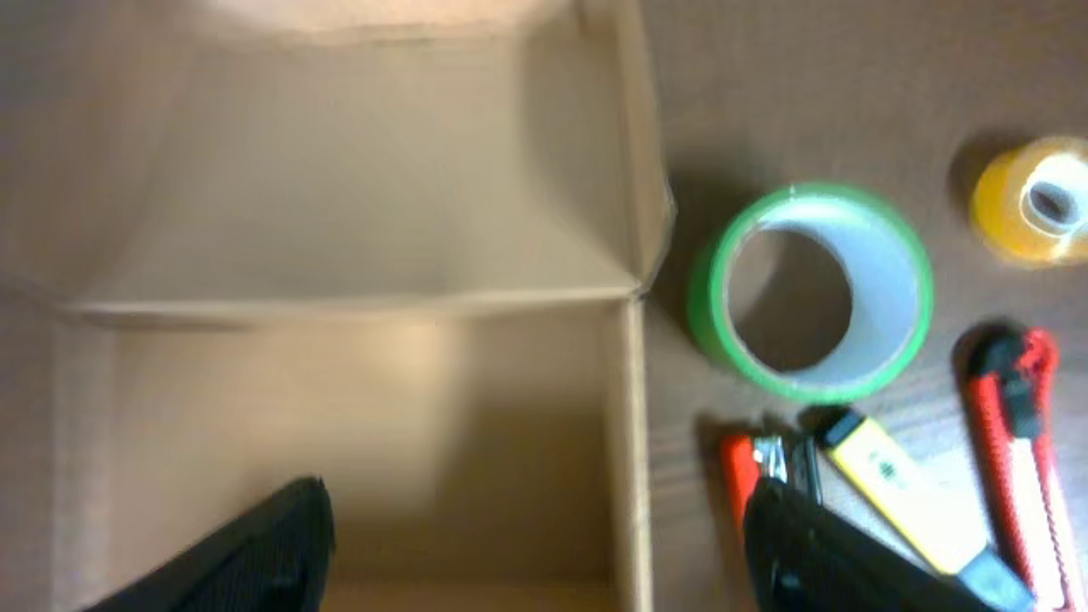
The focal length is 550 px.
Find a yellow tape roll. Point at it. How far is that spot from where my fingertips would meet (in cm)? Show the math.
Where the fingertips would meet: pixel (541, 502), depth ~ 9.5 cm
Yellow tape roll: pixel (1029, 203), depth ~ 25.4 cm
Ahead = object depth - fingertip depth = 25.4 - 9.5 = 15.9 cm
Right of the fingertips ~ 22.6 cm
Down from the fingertips ~ -8.2 cm
Straight-line distance = sqrt(ahead**2 + right**2 + down**2) = sqrt(15.9**2 + 22.6**2 + (-8.2)**2) = 28.8 cm
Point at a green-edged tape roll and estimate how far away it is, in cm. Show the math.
Pixel: (840, 215)
Edges: (719, 237), (919, 346)
Size in pixels = sqrt((919 - 719)**2 + (346 - 237)**2) = 228 px
Actual size ~ 9.1 cm
Distance = focal length * actual size / size in pixels = 550 * 9.1 / 228 = 22.0 cm
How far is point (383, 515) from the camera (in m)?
0.28
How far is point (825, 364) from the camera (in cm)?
26.5
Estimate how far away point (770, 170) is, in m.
0.28
